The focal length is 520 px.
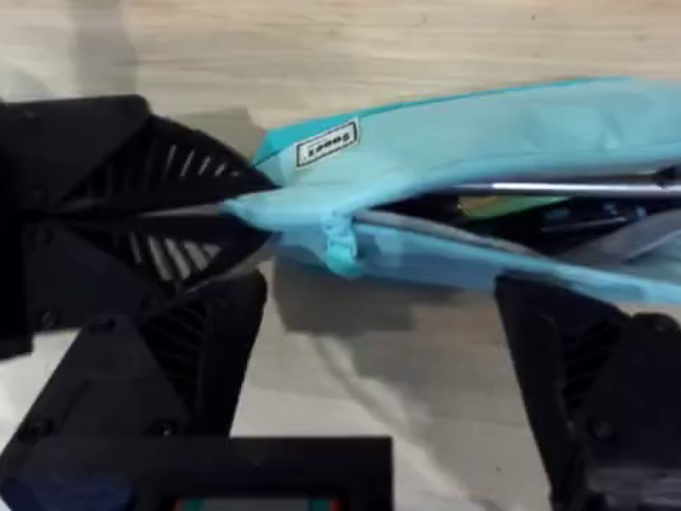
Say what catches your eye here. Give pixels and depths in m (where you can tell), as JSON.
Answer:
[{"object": "bag", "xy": [514, 135], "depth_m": 0.190}, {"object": "silvery pen", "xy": [571, 185]}]

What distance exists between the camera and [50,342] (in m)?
0.347

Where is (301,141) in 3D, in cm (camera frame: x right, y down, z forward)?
(-1.9, -5.7, 25.9)

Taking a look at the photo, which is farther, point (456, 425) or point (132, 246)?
point (456, 425)

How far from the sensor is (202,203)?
8.74 inches

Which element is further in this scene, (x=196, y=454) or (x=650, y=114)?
(x=650, y=114)

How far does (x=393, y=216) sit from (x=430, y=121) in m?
0.050

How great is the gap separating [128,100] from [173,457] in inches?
5.99

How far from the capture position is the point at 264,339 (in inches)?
12.39

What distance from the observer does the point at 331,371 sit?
30.8 centimetres

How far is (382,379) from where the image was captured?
0.992 ft

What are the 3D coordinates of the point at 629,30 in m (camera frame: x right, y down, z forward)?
(0.147, -0.115, 0.252)

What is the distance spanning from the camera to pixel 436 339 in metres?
0.293

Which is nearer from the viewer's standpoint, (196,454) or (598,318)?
(196,454)

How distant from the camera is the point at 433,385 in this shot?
0.296 meters

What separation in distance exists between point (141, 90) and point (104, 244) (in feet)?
0.475

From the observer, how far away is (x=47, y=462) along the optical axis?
104 mm

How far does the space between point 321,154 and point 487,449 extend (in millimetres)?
191
